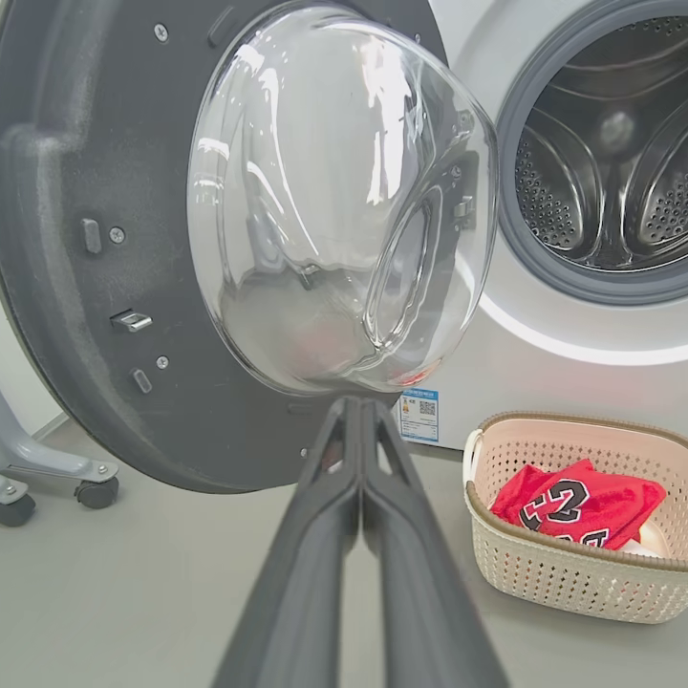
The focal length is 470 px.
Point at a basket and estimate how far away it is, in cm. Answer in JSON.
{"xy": [658, 593], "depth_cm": 49.1}
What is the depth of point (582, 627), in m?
0.53
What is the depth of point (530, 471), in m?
0.64
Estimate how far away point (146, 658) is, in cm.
47.6
